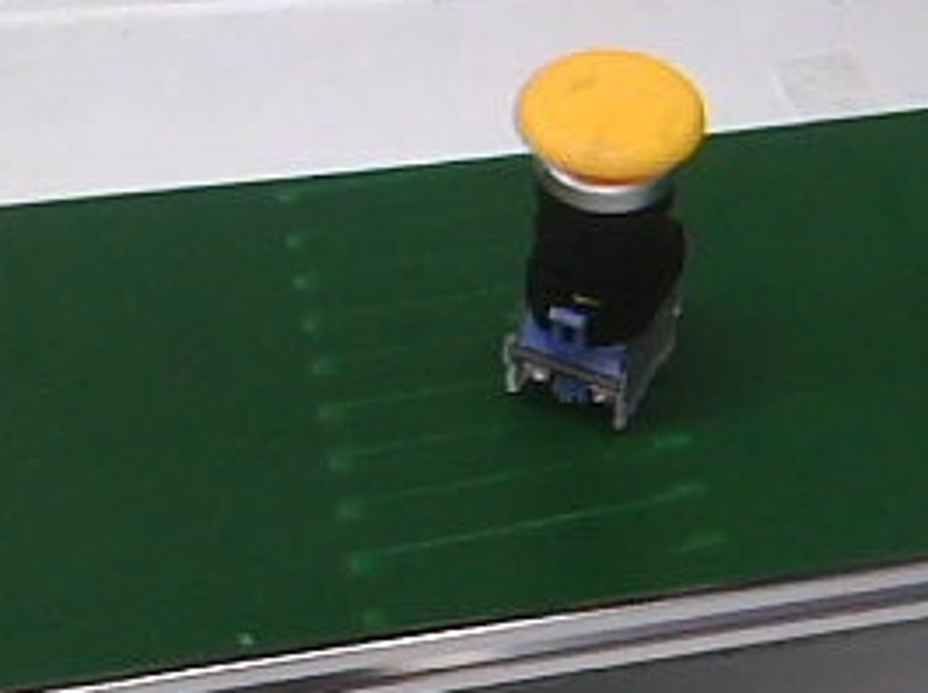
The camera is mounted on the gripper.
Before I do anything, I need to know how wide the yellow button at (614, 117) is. about 3.6 centimetres
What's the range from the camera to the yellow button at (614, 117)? about 33.0 centimetres
